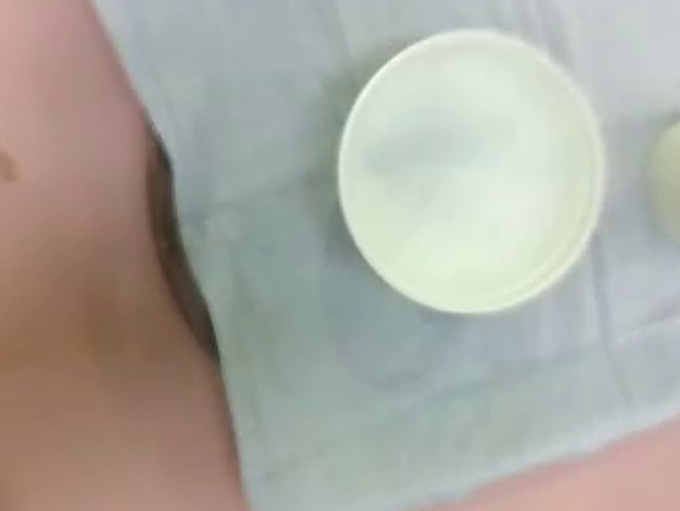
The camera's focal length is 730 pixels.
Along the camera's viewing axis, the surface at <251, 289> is 340 millimeters out.
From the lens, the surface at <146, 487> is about 356 millimeters away.
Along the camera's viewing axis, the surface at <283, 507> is 369 millimeters out.
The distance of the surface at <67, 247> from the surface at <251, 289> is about 88 millimeters.
